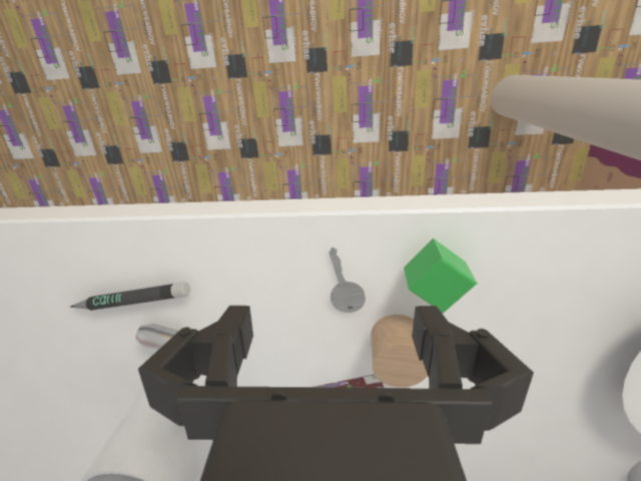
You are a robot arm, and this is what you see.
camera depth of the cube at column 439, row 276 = 8.1 inches
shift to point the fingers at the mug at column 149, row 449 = left by 4.9 inches and down by 5.1 inches
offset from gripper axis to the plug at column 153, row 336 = left by 5.4 inches and down by 3.1 inches
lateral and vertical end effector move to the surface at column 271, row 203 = left by 1.7 inches and up by 0.9 inches
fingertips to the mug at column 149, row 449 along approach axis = 0.9 inches
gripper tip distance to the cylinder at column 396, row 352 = 3.6 inches
